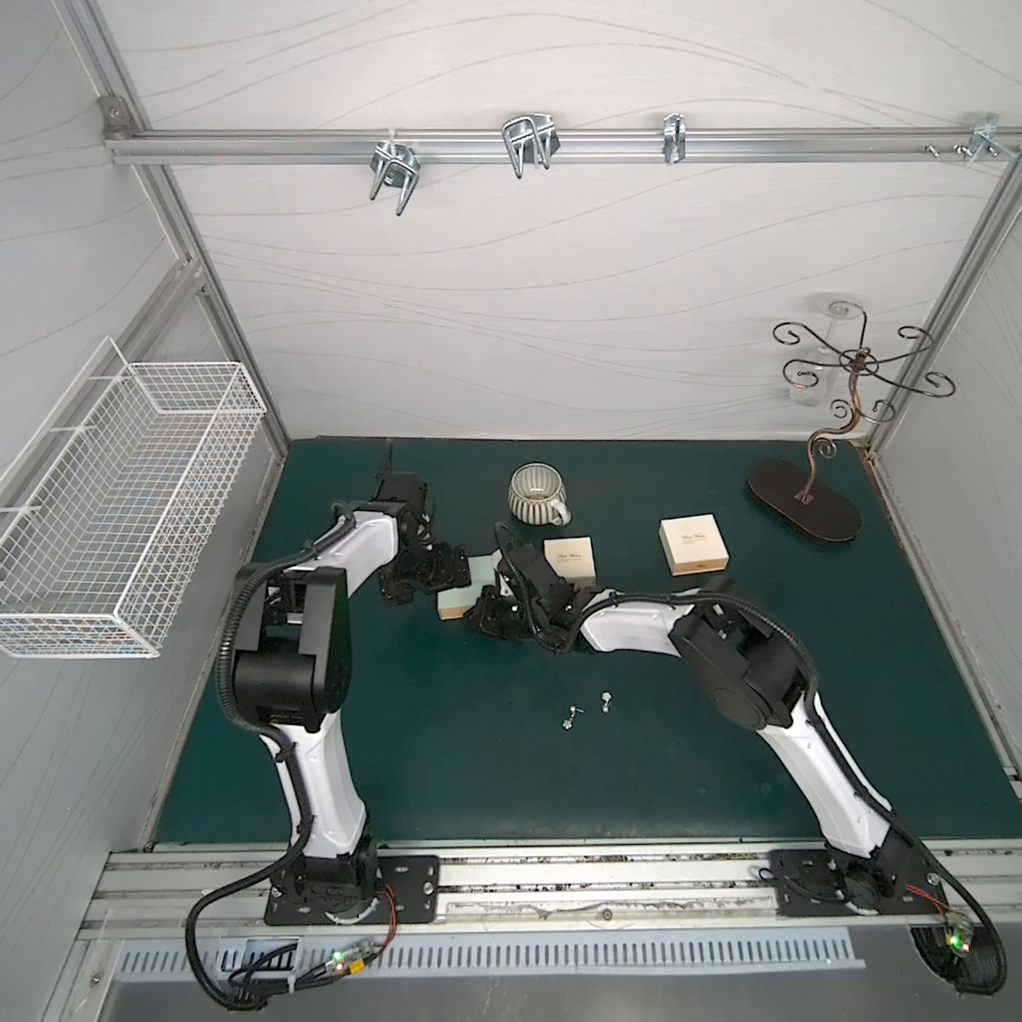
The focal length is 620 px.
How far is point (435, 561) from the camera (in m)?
0.904
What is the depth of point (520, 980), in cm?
69.7
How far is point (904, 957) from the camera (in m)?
0.714
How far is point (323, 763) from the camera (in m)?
0.575
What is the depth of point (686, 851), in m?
0.788
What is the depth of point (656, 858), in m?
0.784
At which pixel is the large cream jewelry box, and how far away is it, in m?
(692, 545), 1.048 m
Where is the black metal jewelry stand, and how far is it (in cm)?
(788, 490), 113.6 cm
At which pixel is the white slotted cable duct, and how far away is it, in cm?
(624, 953), 71.4 cm
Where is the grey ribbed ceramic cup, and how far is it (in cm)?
(542, 500), 105.5 cm
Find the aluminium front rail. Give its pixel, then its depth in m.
(492, 888), 0.760 m
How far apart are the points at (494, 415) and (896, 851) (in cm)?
93.0
